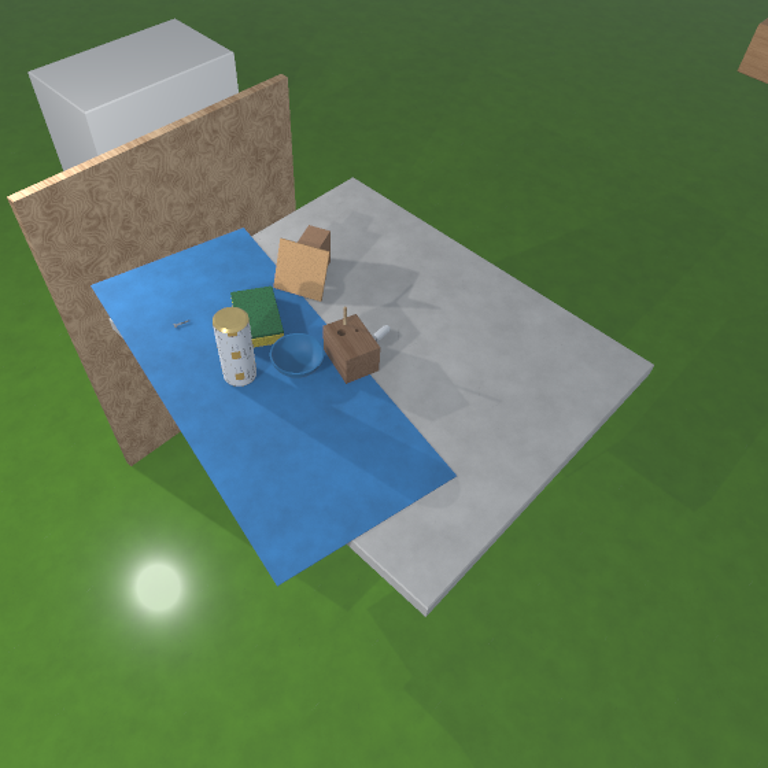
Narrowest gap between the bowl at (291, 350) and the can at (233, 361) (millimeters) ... 24 millimeters
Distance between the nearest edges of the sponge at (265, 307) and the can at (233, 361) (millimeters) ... 27 millimeters
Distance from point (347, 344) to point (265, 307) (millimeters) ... 180 millimeters
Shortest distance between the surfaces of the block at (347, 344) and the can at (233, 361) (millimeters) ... 118 millimeters
